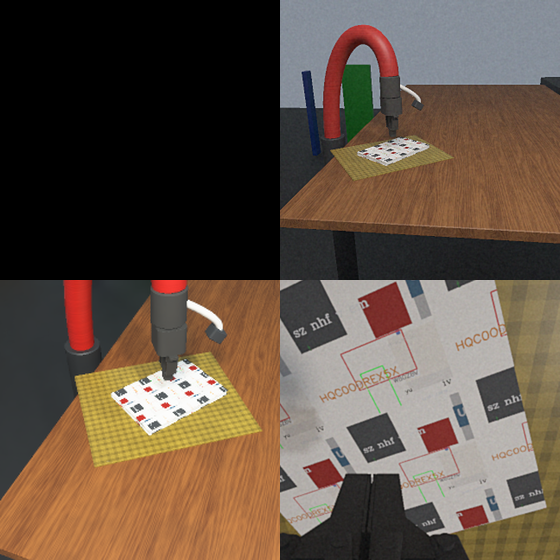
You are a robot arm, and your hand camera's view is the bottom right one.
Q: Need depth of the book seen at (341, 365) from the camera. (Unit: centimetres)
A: Roughly 14.4 cm.
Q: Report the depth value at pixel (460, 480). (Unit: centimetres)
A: About 18.3 cm.
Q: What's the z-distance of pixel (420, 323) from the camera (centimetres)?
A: I'd estimate 13.6 cm.
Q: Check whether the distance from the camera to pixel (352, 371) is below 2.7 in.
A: No.
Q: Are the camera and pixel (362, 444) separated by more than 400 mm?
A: No.
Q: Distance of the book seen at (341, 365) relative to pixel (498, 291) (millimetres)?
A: Just about 72 mm.
